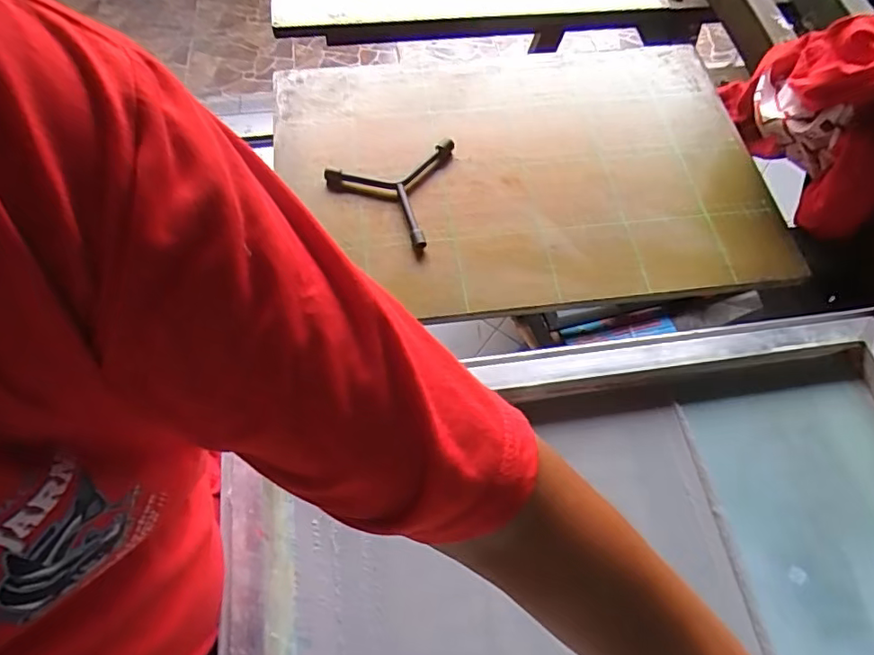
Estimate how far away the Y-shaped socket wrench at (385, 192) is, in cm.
65.2
